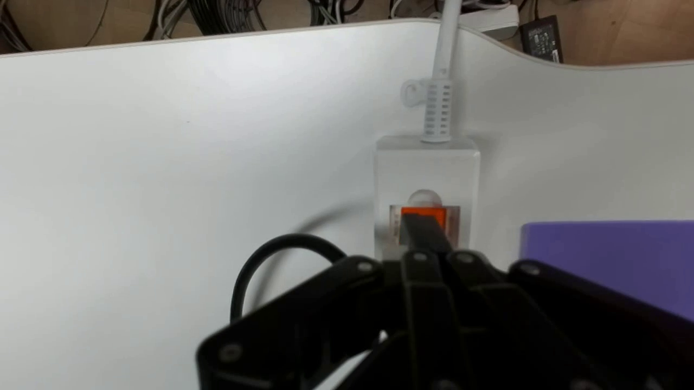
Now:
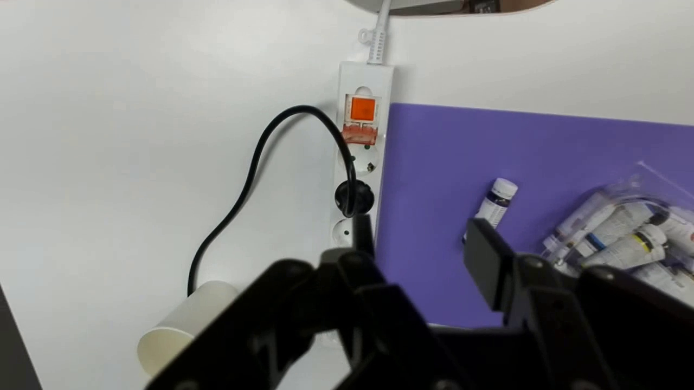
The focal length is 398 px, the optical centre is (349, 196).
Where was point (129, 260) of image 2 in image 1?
out of view
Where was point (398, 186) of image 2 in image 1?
hidden
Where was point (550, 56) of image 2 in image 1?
out of view
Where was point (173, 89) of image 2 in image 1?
[171, 201]
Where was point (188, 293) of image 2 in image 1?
out of view
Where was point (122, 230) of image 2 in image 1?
out of view
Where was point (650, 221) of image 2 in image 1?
out of view
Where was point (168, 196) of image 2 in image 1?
[167, 363]
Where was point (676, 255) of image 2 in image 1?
out of view
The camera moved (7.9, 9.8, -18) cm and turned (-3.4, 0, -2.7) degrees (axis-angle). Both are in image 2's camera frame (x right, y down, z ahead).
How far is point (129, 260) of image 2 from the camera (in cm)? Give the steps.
Match in image 1: out of view, so can't triangulate
Depth by eye ~ 52.0 cm
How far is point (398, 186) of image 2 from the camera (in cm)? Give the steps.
Match in image 1: hidden, so can't triangulate
Depth by eye ~ 43.0 cm
